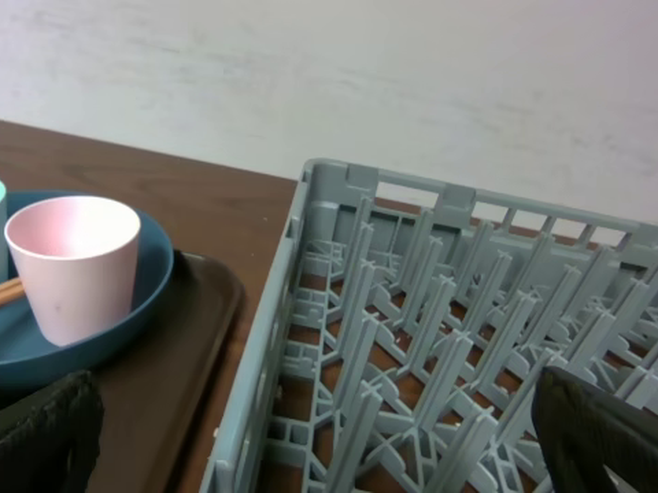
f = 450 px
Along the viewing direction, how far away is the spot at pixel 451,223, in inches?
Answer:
16.0
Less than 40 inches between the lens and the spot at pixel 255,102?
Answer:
Yep.
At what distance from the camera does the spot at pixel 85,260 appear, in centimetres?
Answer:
23.9
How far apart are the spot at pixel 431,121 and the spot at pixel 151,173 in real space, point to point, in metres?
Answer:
0.355
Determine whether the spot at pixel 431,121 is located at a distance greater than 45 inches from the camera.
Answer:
Nope.
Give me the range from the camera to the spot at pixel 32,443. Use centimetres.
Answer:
7.1
